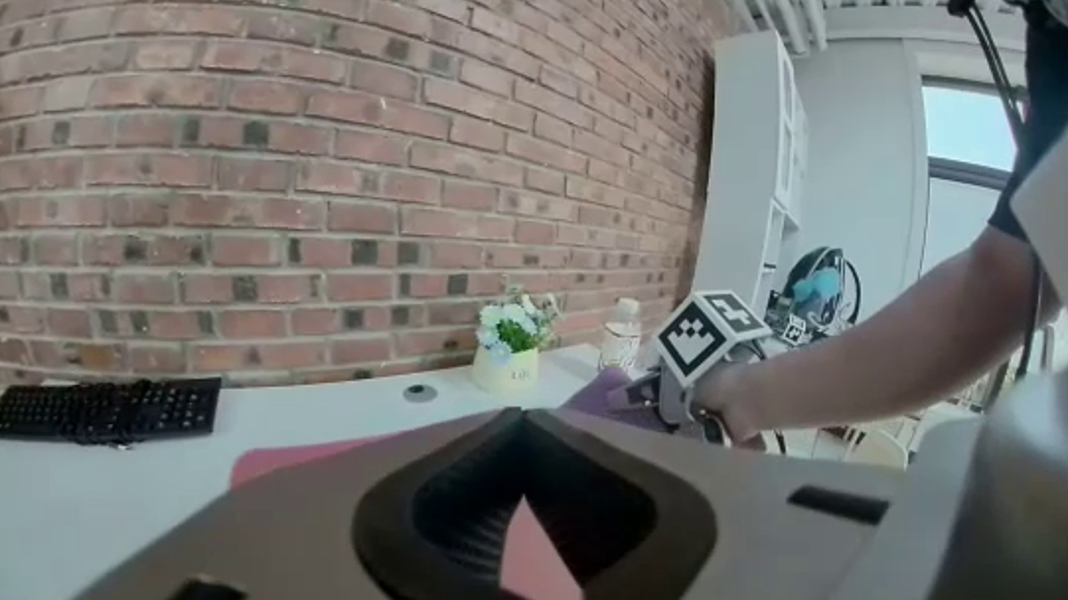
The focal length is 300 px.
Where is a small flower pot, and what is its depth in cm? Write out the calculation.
Pixel: (500, 375)
Endpoints: (472, 372), (537, 374)
Size in pixels = √((537 − 472)² + (374 − 372)²) = 65 px
Actual size ≈ 12.0 cm
Distance = focal length × actual size / size in pixels = 300 × 12.0 / 65 = 55.4 cm
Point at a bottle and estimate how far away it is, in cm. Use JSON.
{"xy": [618, 348], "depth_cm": 54.6}
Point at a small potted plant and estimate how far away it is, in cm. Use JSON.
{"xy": [514, 326], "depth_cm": 48.1}
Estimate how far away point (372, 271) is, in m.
0.48
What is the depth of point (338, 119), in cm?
39.8
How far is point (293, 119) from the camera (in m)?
0.36
